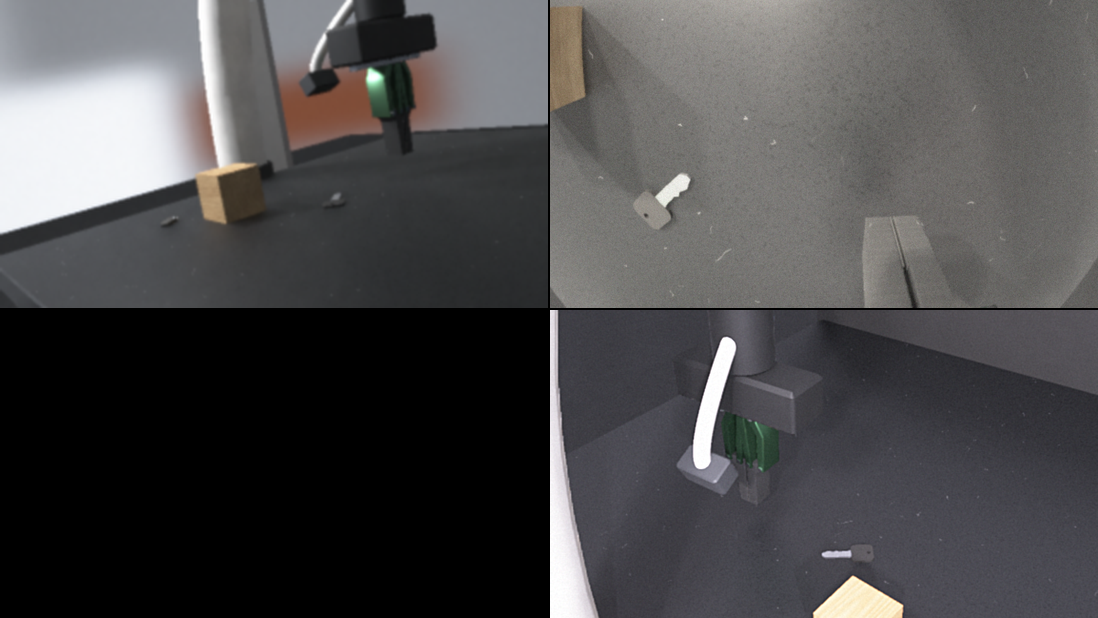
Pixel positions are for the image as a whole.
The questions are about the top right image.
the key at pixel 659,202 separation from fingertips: 12.4 cm
